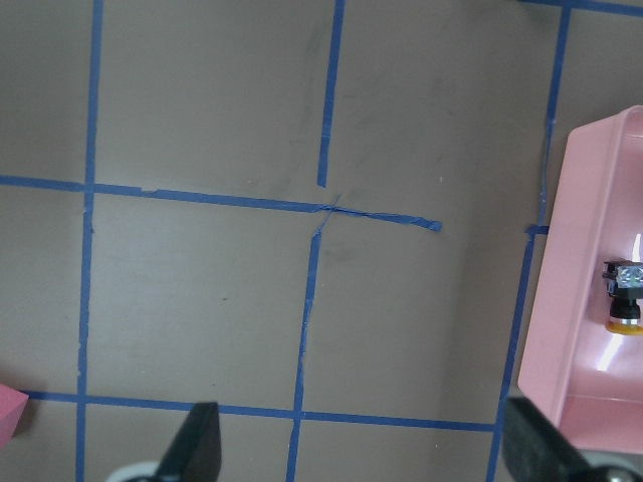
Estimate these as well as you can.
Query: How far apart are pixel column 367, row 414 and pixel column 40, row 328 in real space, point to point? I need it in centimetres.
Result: 37.3 centimetres.
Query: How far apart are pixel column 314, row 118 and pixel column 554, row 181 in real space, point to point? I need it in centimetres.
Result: 26.3 centimetres.
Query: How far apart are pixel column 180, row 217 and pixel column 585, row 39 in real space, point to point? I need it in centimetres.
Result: 45.7 centimetres.
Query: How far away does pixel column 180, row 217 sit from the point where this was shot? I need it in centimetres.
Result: 49.1 centimetres.
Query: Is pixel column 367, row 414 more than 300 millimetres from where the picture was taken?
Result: Yep.
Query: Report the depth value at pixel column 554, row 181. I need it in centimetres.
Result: 49.8 centimetres.
